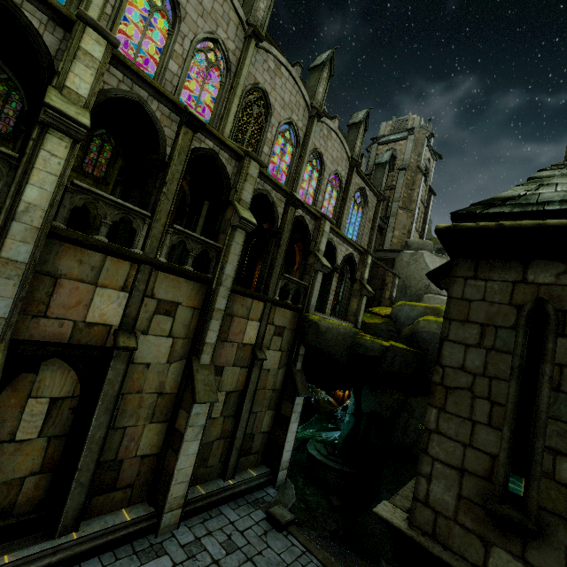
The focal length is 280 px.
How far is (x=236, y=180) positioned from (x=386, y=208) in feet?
78.1

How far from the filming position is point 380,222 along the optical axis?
29.6 meters

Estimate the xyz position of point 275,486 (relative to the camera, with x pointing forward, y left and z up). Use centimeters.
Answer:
(1380, 37, -989)

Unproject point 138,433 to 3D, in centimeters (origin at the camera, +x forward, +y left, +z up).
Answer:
(960, 491, -509)

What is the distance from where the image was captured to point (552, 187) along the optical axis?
4262 mm

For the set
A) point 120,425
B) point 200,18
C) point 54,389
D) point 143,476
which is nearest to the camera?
point 54,389

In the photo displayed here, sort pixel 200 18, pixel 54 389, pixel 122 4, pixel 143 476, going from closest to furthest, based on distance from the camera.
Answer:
pixel 54 389
pixel 143 476
pixel 122 4
pixel 200 18

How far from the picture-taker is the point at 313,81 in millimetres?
19656

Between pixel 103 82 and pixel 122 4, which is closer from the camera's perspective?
pixel 103 82

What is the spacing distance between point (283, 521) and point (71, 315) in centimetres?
1061

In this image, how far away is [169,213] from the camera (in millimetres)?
9602

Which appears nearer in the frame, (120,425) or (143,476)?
(120,425)

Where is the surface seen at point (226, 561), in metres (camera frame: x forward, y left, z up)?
(9.11, 1.84, -8.92)

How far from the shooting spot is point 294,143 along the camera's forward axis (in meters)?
18.8

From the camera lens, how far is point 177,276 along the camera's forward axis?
10.1 meters

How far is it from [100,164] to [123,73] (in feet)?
70.0

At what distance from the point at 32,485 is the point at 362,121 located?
28.5m

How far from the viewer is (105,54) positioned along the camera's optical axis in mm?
7809

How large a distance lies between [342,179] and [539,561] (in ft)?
76.5

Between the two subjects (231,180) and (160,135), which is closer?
(160,135)

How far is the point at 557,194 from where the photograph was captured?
4.04 metres

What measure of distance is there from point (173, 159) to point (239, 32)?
10.3m

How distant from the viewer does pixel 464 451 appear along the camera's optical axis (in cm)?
365
